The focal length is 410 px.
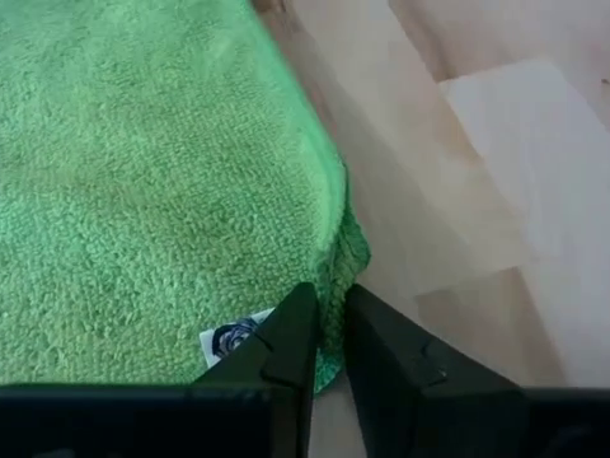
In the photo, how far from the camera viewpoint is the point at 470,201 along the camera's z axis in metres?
0.127

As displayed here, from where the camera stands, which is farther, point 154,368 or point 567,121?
point 567,121

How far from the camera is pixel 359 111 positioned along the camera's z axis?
0.471ft

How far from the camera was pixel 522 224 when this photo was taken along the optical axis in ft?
0.405

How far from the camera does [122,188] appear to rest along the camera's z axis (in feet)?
0.415

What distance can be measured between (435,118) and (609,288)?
7.3 cm

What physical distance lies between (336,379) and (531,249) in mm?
68

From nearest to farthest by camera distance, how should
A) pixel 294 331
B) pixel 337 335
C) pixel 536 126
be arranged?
pixel 294 331 → pixel 337 335 → pixel 536 126

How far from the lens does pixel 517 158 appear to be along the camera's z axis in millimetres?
133

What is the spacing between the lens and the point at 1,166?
13.1 centimetres

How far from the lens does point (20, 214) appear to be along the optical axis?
12.3 centimetres

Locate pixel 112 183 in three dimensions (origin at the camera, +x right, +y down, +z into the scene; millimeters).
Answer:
(-60, -14, 127)

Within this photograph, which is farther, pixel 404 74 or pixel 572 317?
pixel 404 74

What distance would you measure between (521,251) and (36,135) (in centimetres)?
15.9

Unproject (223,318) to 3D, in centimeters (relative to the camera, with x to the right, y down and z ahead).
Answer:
(-2.2, 2.4, 11.0)

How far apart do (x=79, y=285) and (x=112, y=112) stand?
6.1 centimetres

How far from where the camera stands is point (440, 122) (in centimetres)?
14.0

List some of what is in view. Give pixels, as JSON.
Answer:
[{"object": "small label", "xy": [229, 337]}]
